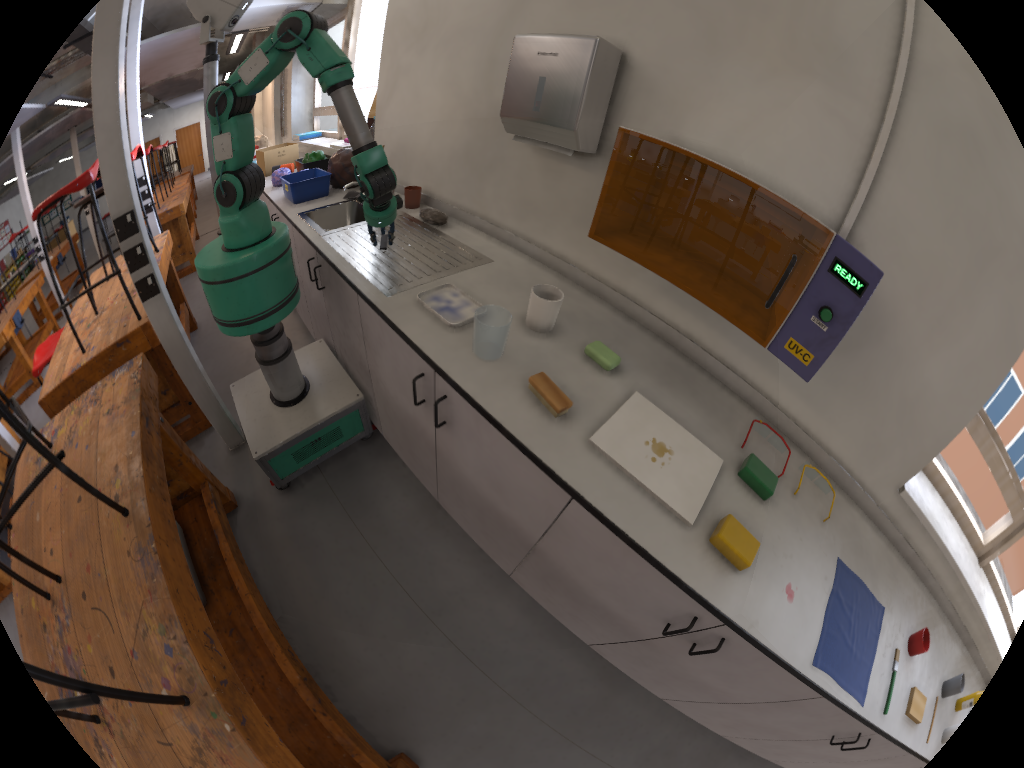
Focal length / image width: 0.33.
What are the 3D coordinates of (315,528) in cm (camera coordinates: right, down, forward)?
(-83.7, 61.5, 118.9)

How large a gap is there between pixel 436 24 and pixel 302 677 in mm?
2432

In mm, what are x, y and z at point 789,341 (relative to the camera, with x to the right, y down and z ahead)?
(503, -77, 469)

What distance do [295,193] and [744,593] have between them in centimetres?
219.7

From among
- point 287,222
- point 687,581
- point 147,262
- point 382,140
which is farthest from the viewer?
point 382,140

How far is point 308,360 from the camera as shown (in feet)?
4.608

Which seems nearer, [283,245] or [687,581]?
[687,581]

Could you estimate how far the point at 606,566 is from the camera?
0.626m

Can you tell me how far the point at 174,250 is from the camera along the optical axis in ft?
6.633

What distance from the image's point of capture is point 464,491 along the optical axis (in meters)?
0.999

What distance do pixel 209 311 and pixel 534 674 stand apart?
3242 mm

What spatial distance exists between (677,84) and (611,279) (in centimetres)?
62.0

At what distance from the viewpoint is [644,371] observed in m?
0.811

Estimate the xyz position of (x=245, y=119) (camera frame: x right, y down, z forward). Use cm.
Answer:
(-73.0, -72.5, 51.7)

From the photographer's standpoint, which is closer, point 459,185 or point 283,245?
point 283,245

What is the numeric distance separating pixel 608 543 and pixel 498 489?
1.045 feet

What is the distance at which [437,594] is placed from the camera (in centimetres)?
112.2

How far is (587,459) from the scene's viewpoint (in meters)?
0.605

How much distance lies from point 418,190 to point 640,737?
2.506m

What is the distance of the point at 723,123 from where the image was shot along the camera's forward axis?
0.521m

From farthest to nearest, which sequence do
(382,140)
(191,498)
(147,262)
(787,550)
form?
1. (382,140)
2. (191,498)
3. (147,262)
4. (787,550)

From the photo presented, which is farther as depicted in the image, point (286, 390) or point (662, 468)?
point (286, 390)

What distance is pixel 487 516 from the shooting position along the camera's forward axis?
0.964 meters
